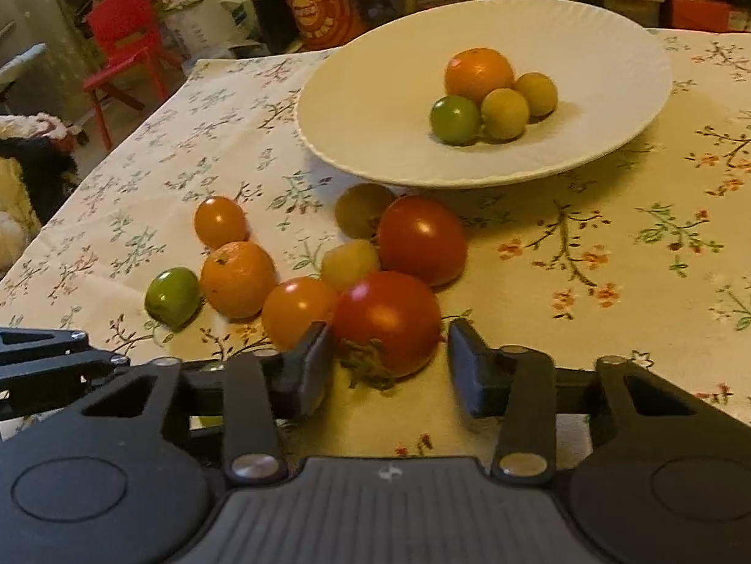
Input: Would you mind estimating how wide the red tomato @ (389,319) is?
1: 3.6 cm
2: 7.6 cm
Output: 1
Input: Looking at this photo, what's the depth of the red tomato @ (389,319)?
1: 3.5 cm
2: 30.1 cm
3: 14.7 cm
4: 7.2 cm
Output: 3
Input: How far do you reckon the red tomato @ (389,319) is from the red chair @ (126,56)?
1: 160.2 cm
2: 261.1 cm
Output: 1
